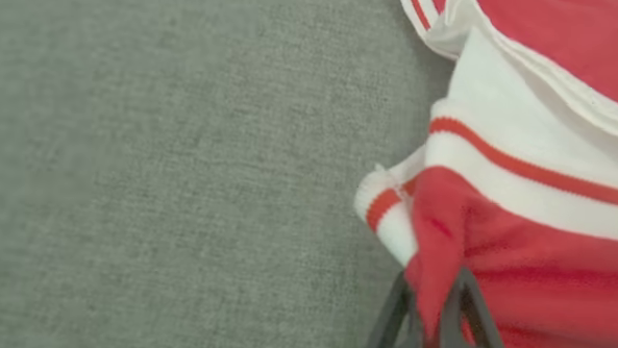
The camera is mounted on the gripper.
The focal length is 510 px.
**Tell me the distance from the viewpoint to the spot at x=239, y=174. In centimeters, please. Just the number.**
15.9

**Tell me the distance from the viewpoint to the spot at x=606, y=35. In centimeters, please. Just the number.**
23.0

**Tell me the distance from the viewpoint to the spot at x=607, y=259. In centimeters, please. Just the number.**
13.5

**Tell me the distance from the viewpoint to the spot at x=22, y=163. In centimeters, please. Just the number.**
15.5

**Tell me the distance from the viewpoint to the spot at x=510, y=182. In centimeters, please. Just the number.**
14.8

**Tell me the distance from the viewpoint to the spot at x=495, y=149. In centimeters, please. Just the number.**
15.7

